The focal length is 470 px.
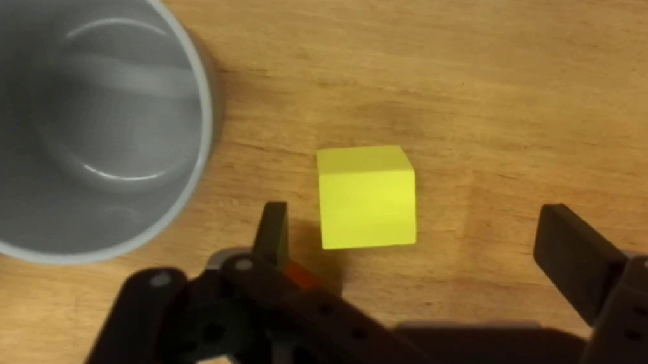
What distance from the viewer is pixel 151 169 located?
0.19 metres

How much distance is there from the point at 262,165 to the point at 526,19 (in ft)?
0.39

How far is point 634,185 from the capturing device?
198 mm

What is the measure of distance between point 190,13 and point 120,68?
0.03m

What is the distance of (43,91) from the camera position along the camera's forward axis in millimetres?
174

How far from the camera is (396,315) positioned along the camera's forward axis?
20.7 centimetres

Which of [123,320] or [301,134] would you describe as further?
[301,134]

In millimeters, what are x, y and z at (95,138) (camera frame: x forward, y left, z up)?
(182, 89, 17)

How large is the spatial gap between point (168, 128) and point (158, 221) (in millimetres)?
62

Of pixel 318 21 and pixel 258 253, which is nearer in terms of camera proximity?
pixel 258 253

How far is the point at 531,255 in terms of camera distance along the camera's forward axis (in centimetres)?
20.3

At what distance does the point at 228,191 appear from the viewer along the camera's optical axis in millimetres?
191

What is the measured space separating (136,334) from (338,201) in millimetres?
85

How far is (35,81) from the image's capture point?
17.1cm

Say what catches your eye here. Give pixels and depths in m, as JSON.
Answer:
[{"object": "yellow-green cube", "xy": [367, 207], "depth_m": 0.163}]

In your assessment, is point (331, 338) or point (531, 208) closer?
point (331, 338)

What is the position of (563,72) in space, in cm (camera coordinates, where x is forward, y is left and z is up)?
(18.6, -9.6, 4.4)

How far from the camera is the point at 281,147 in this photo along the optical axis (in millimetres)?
188
